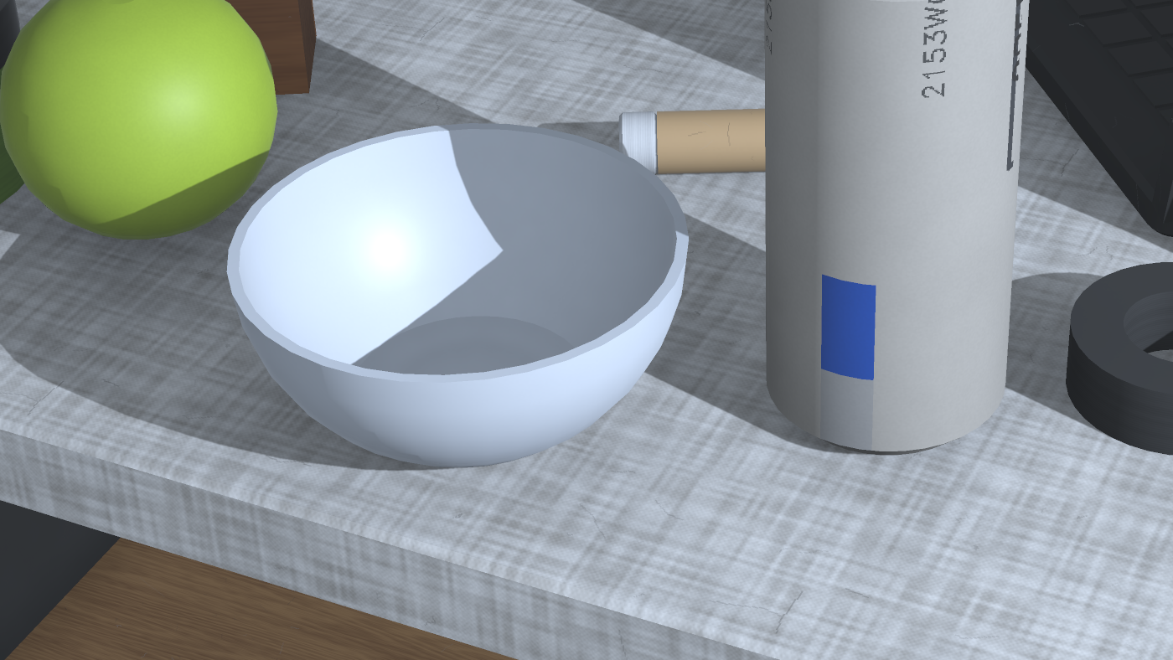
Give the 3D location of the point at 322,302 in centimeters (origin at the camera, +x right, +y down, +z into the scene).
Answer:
(-7.0, -0.7, 70.6)

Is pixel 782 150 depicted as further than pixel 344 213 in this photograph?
No

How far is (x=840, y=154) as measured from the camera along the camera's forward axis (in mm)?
618

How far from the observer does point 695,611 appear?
0.629m

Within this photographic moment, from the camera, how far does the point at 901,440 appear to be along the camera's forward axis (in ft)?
2.175

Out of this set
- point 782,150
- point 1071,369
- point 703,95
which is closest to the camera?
point 782,150

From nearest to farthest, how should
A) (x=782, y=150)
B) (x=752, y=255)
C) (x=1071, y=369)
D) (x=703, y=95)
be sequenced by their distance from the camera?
(x=782, y=150) < (x=1071, y=369) < (x=752, y=255) < (x=703, y=95)

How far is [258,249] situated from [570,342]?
0.087 meters

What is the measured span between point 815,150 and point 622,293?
9.7 centimetres

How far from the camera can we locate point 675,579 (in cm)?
63.9

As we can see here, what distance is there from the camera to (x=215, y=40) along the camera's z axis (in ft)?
2.414

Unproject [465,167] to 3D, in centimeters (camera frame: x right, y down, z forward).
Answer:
(-3.3, -4.4, 72.0)

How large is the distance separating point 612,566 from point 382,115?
0.227 meters

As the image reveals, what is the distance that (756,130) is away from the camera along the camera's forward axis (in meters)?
0.772

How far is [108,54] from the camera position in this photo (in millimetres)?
723

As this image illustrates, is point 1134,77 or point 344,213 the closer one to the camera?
point 344,213

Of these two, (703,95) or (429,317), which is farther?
(703,95)

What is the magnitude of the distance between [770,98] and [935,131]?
43mm

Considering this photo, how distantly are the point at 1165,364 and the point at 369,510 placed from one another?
0.203 m

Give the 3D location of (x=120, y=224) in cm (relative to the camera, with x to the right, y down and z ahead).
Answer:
(-13.0, -2.9, 74.3)

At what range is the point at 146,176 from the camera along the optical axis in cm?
72.9

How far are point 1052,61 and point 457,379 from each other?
26.7cm

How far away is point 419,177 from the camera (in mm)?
719
